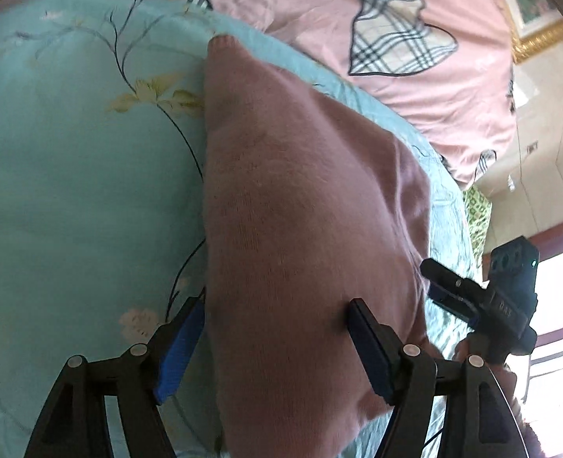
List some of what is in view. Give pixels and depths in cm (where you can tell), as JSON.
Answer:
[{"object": "folded mauve knitted garment", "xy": [304, 225], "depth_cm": 12.3}, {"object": "turquoise floral bedsheet", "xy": [64, 177]}]

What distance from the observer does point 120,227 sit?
4.68 inches

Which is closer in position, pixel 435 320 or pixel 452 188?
pixel 435 320

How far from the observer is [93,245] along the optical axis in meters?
0.108

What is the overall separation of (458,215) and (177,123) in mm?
659

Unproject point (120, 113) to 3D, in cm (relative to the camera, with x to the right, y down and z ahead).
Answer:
(-11.5, -8.5, 13.2)

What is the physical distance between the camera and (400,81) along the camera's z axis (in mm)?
313

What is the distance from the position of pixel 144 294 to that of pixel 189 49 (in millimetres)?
210

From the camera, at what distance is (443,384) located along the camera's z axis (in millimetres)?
61

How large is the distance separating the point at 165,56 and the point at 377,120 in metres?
0.302

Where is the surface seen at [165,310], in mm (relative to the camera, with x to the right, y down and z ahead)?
(-69, 48, 127)

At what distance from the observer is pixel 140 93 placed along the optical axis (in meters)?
0.143

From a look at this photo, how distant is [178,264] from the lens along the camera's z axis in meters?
0.137

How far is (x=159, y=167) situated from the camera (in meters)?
0.141

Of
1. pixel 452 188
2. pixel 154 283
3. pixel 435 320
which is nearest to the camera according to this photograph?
pixel 154 283

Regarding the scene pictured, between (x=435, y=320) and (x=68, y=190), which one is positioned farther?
(x=435, y=320)

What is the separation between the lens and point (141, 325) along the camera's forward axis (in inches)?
4.58

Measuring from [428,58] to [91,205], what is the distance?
45.2cm
